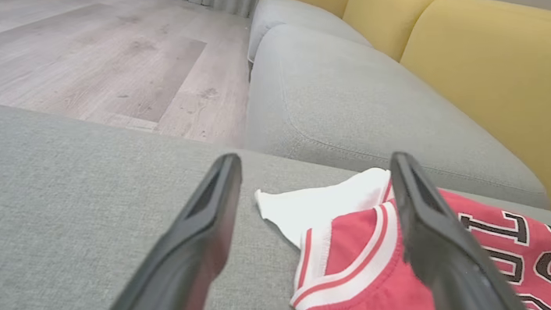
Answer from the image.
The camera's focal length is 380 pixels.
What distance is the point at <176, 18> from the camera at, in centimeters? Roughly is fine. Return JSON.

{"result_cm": 265}

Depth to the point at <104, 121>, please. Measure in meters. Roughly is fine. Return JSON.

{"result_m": 1.16}

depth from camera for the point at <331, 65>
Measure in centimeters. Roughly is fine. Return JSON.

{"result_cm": 97}

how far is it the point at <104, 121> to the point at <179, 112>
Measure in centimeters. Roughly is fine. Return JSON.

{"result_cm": 26}

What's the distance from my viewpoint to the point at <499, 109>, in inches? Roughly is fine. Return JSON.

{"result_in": 37}

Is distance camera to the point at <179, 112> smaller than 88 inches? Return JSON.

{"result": true}

